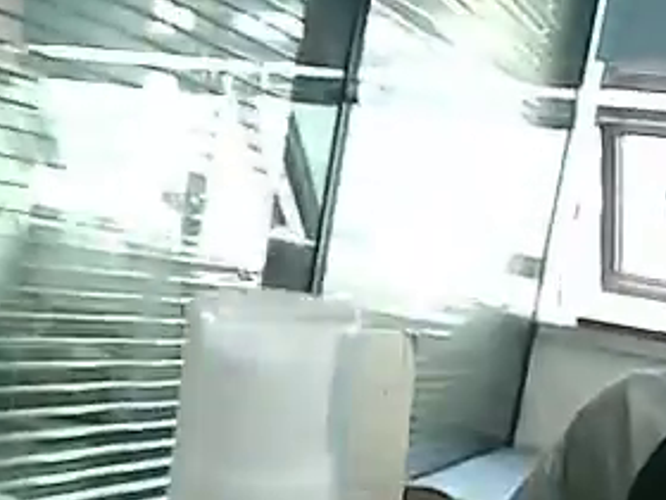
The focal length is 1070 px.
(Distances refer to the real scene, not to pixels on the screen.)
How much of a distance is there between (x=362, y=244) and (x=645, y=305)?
2.666ft

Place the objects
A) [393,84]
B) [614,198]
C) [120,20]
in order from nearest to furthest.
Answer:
[120,20] < [393,84] < [614,198]

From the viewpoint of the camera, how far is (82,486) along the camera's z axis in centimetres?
99.0

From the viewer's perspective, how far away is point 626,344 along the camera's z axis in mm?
1995

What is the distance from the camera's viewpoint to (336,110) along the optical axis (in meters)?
1.289

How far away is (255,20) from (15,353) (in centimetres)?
43.5

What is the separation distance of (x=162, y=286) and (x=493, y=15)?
0.793m

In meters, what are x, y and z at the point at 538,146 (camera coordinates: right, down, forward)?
(0.348, -0.173, 1.876)

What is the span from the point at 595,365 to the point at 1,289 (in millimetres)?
1385

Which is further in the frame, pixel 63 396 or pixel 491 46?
pixel 491 46

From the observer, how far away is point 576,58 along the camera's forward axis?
196.2 cm

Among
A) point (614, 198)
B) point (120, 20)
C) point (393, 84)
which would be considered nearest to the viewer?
point (120, 20)

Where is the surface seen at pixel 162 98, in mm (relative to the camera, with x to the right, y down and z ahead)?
(-159, -140, 1019)

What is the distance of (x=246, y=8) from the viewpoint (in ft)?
3.641

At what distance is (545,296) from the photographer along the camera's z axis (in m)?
2.042

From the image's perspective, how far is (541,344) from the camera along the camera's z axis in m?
2.061

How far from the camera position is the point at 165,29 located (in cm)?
101.0

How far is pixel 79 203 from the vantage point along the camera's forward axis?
3.090ft

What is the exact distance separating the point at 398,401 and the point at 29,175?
26.68 inches

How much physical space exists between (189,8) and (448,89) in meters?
0.586

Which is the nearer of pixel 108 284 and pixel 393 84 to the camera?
pixel 108 284

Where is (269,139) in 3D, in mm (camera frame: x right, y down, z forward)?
(-68, -118, 1176)
